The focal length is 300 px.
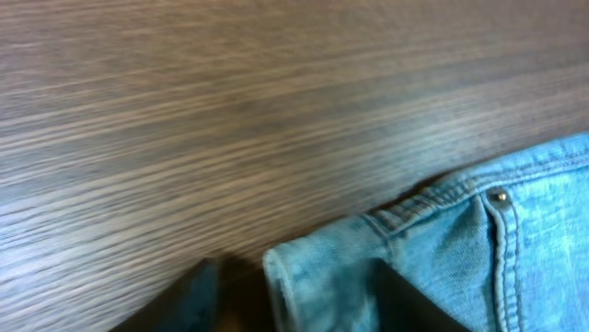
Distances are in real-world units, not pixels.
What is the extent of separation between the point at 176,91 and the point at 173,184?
34 mm

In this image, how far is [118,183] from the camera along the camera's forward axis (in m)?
0.10

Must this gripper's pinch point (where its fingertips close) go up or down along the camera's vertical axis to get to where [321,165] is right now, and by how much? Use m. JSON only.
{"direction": "up", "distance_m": 0.034}

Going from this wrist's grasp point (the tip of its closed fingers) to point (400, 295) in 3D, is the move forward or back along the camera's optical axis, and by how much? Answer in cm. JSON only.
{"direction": "back", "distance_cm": 2.5}

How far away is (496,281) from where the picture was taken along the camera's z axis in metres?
0.12

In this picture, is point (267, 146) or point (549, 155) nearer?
point (267, 146)

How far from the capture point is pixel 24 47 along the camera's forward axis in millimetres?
96

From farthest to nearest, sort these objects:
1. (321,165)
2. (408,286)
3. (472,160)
1. (472,160)
2. (321,165)
3. (408,286)

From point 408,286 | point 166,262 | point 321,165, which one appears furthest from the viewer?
point 321,165

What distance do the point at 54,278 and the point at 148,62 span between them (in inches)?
3.01

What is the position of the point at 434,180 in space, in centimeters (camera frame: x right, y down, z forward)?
(6.2, 0.6, 13.3)

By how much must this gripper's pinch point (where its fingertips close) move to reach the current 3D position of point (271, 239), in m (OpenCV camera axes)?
(-0.008, -0.007, 0.015)

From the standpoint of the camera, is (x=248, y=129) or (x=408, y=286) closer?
(x=408, y=286)

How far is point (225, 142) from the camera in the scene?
0.11m

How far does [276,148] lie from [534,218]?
112 mm

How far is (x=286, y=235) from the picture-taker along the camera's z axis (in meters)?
0.11

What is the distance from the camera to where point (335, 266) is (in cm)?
9.7

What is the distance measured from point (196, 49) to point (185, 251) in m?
0.07

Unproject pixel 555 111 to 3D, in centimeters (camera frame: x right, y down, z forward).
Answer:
(14.2, -3.0, 16.2)

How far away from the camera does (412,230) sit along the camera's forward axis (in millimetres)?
109

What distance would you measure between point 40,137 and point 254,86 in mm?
73

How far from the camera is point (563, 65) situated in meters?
0.17

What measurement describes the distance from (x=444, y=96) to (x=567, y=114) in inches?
3.28

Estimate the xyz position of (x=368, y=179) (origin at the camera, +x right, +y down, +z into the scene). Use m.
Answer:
(0.030, 0.005, 0.124)

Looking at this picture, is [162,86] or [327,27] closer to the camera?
[162,86]

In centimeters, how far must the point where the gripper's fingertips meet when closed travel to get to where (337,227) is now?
2.4

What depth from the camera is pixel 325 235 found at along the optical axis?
10.3cm
